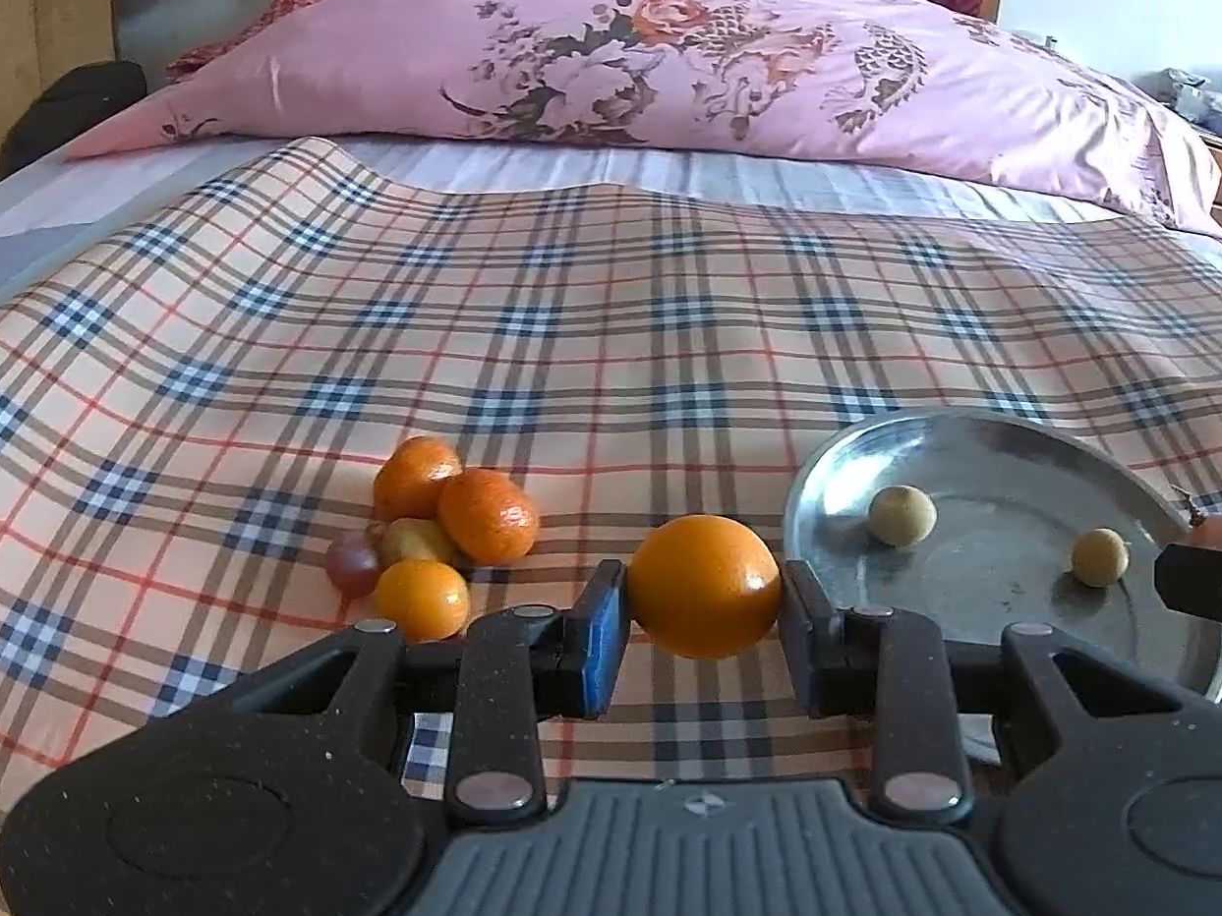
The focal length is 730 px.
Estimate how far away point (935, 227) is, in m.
0.634
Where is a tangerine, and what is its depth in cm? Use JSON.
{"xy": [421, 465], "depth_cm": 29.5}
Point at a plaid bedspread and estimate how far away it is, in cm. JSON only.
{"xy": [192, 403], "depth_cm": 34.7}
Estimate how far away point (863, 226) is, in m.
0.621
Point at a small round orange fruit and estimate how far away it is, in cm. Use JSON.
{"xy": [700, 580], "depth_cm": 13.8}
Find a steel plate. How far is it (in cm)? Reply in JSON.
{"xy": [1017, 486], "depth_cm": 35.9}
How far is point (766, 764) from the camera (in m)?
0.230
